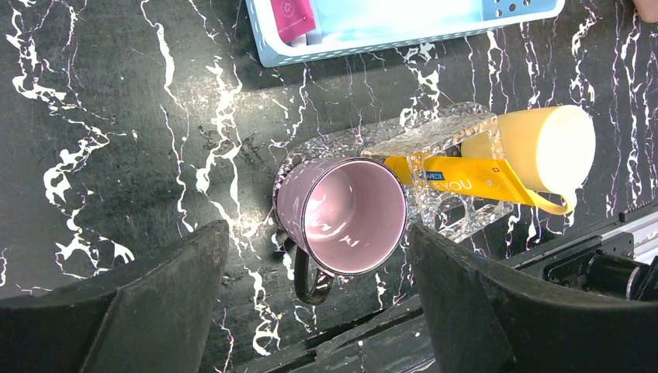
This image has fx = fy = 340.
Gripper needs to go left or right to reach the yellow cup at (549, 140)?
Answer:
right
Would a 90 millimetres advance of the TCP along its approach vector fall short of the yellow cup at (549, 140)?
Answer:
yes
